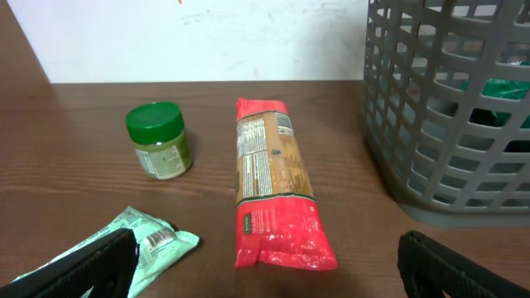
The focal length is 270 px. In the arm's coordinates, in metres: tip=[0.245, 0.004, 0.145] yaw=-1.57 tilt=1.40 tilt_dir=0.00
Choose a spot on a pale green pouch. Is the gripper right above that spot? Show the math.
Pale green pouch: pixel (164, 243)
Where the gripper would land: below the picture
Error right in the picture ≈ -0.094 m
Error up in the picture ≈ 0.086 m
Picture right, in the arm's axes = (cos(yaw), sin(yaw)) = (cos(-1.57), sin(-1.57)) = (0.001, -1.000)
Picture up, in the arm's axes = (-sin(yaw), cos(yaw)) = (1.000, 0.001)
Move = error right × picture right + error up × picture up = -0.094 × (0.001, -1.000) + 0.086 × (1.000, 0.001) = (0.086, 0.094) m
Target = tip + move = (0.245, 0.004) + (0.086, 0.094) = (0.331, 0.098) m
Length of the move = √(0.086² + 0.094²) = 0.127 m
Lined up (within 0.02 m)? 0.127 ≥ 0.02, so no
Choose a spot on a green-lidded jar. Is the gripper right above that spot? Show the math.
Green-lidded jar: pixel (153, 121)
Where the gripper would land: below the picture
Error right in the picture ≈ -0.135 m
Error up in the picture ≈ 0.217 m
Picture right, in the arm's axes = (cos(yaw), sin(yaw)) = (cos(-1.57), sin(-1.57)) = (0.001, -1.000)
Picture up, in the arm's axes = (-sin(yaw), cos(yaw)) = (1.000, 0.001)
Move = error right × picture right + error up × picture up = -0.135 × (0.001, -1.000) + 0.217 × (1.000, 0.001) = (0.217, 0.135) m
Target = tip + move = (0.245, 0.004) + (0.217, 0.135) = (0.462, 0.139) m
Length of the move = √(0.217² + 0.135²) = 0.256 m
Lined up (within 0.02 m)? 0.256 ≥ 0.02, so no
